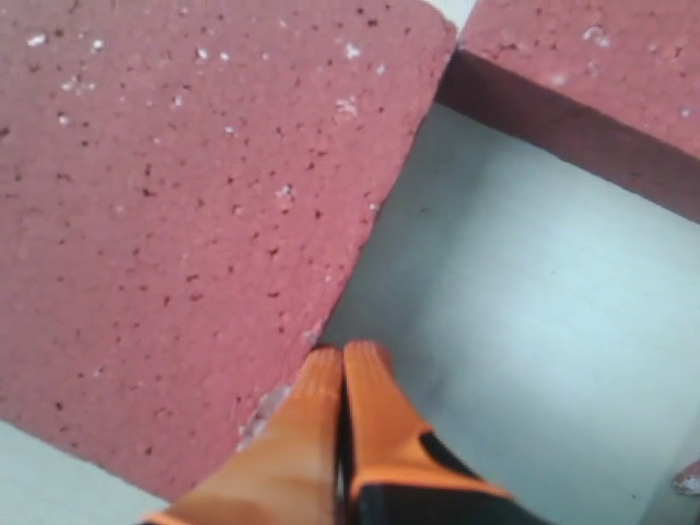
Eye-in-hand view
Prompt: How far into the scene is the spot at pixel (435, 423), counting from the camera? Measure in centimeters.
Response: 16.8 centimeters.

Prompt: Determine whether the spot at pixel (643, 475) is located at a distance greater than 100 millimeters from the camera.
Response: Yes.

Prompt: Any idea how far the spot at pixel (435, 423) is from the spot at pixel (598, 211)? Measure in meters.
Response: 0.082 meters.

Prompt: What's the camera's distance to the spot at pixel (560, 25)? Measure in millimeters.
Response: 114 millimeters.

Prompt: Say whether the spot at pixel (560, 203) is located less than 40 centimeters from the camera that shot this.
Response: Yes.

